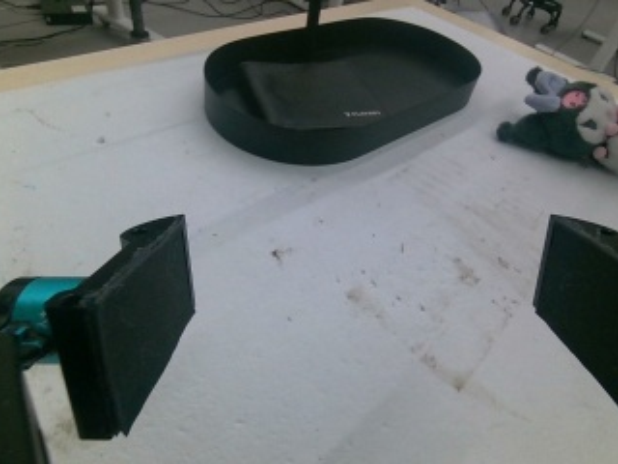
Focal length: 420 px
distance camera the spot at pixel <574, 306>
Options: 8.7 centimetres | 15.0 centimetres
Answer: 8.7 centimetres
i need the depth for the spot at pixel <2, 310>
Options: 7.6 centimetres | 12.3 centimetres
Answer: 7.6 centimetres
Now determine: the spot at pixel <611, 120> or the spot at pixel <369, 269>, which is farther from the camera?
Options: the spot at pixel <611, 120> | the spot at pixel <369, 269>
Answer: the spot at pixel <611, 120>
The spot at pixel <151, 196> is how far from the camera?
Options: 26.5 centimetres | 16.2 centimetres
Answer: 26.5 centimetres
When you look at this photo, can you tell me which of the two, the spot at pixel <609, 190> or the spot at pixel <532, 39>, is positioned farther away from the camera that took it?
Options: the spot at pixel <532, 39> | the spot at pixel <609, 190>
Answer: the spot at pixel <532, 39>
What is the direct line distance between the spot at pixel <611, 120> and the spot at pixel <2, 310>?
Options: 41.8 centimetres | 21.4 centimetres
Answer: 41.8 centimetres
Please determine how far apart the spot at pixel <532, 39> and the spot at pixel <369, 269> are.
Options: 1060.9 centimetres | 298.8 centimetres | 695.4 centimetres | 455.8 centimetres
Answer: 298.8 centimetres
